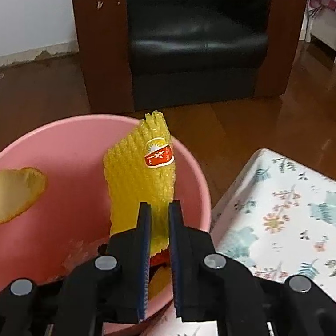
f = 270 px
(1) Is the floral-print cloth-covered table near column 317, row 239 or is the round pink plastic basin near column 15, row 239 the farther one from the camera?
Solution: the round pink plastic basin
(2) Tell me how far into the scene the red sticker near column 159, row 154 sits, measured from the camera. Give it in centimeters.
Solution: ~14.6 cm
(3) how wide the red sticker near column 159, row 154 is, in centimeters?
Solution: ~1.5 cm
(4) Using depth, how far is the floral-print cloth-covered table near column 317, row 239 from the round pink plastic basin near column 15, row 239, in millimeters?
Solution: ~321 mm
